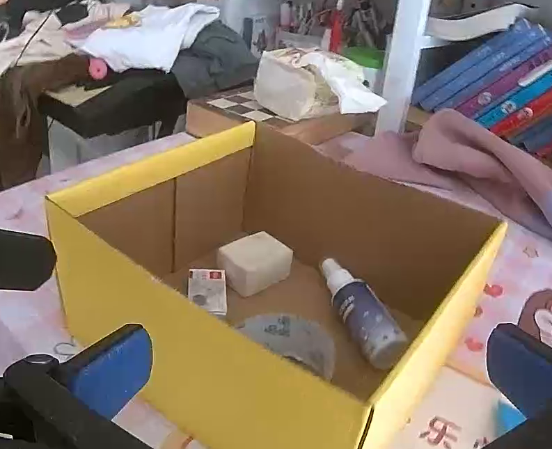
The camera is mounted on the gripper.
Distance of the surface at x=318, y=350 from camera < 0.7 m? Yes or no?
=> yes
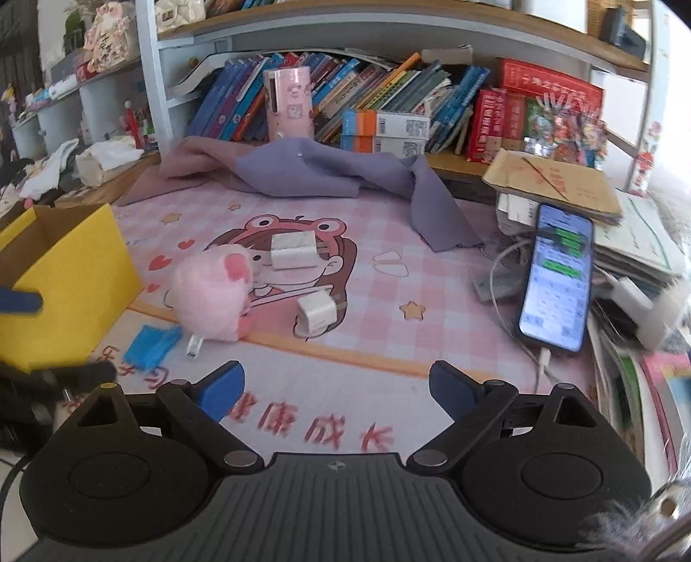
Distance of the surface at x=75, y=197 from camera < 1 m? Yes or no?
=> yes
